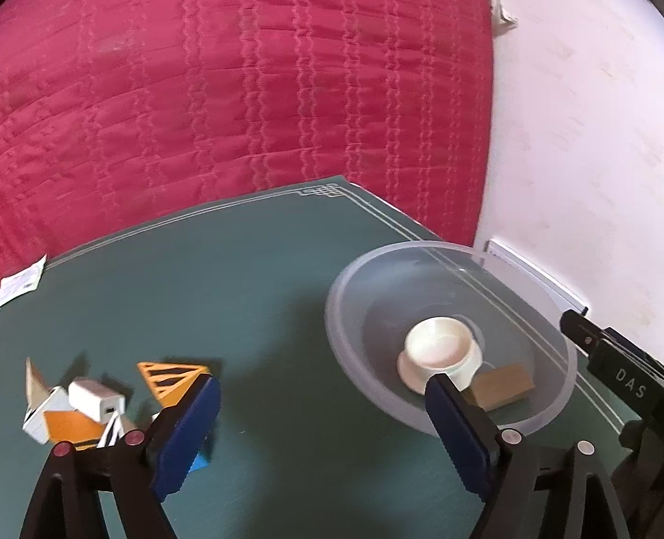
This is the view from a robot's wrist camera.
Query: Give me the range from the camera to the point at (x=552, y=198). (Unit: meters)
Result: 0.621 meters.
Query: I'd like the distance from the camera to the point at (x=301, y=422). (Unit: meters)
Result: 0.177 meters.
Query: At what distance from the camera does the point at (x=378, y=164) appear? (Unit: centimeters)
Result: 62.2 centimeters.
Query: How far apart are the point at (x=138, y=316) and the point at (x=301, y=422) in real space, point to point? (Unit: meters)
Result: 0.211 meters.
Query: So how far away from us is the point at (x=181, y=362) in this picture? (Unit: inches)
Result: 8.5 inches.
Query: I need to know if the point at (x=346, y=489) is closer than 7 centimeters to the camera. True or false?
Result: False.
